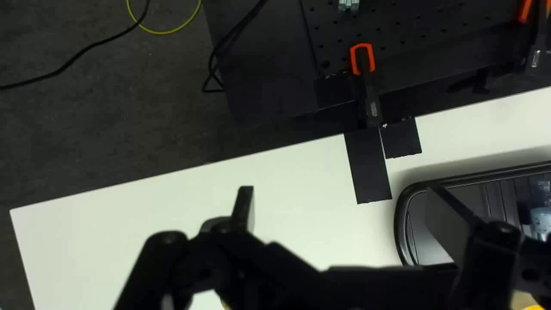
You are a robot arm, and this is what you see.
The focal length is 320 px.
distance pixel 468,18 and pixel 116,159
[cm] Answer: 167.8 centimeters.
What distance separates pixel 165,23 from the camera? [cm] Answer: 154.7 centimeters.
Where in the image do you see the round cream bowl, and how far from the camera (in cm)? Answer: I don't see any round cream bowl in this image.
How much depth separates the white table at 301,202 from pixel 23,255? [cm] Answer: 11.0 centimeters.
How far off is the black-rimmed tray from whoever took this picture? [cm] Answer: 43.9 centimeters.
